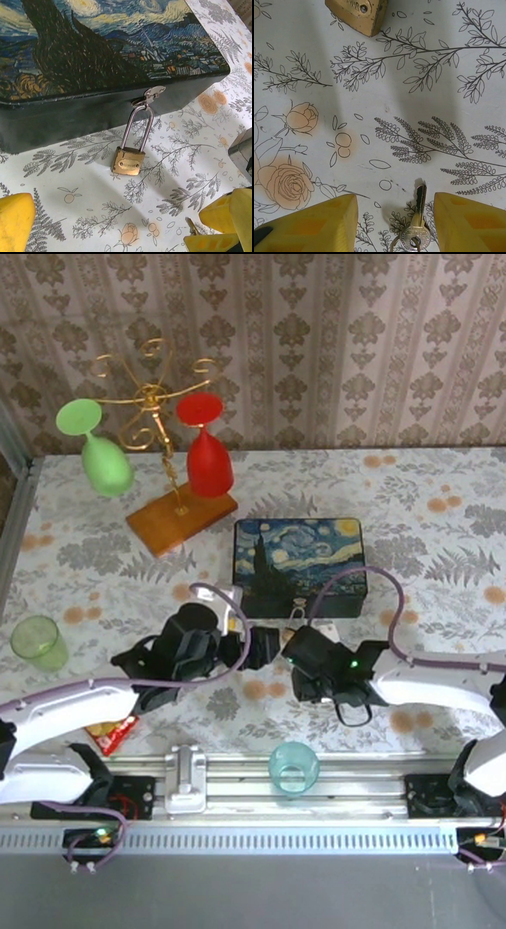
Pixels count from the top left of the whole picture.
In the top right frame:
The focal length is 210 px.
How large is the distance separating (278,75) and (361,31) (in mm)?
54

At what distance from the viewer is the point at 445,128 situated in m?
0.099

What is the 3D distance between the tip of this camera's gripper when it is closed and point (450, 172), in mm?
31

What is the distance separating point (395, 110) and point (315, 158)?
1.99 inches

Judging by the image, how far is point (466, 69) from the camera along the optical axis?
0.314ft

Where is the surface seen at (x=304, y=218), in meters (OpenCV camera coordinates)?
(-0.026, 0.032, 0.072)

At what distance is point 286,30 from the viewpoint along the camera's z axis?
0.375ft

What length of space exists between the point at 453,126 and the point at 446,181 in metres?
0.028

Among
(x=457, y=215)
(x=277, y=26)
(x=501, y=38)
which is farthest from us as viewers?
(x=277, y=26)

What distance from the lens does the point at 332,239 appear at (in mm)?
60

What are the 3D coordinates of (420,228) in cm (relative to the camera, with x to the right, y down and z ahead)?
(2.0, 5.2, 10.2)

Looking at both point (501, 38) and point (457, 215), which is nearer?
point (457, 215)

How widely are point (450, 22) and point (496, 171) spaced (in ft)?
0.248

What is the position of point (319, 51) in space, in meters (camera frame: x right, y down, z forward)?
(-0.032, -0.040, 0.111)

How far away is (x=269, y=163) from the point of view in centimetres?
12.0

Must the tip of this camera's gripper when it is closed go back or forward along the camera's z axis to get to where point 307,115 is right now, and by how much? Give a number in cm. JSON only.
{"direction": "forward", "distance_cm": 2.1}

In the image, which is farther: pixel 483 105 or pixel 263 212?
pixel 263 212

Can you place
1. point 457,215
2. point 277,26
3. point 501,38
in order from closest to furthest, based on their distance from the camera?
point 457,215 < point 501,38 < point 277,26

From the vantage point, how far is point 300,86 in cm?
11.4

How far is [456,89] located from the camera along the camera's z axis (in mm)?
97

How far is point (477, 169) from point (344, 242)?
2.68 inches

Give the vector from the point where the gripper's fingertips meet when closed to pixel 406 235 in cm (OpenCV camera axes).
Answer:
(0.6, 2.1, 1.2)

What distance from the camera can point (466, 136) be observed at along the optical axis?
97 millimetres

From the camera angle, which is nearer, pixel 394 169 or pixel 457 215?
pixel 457 215

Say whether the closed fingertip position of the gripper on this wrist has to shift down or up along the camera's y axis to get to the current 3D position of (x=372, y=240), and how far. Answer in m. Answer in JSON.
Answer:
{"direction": "down", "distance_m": 0.026}

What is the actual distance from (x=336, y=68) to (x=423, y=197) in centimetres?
8.0

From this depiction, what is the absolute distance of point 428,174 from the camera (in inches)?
4.00
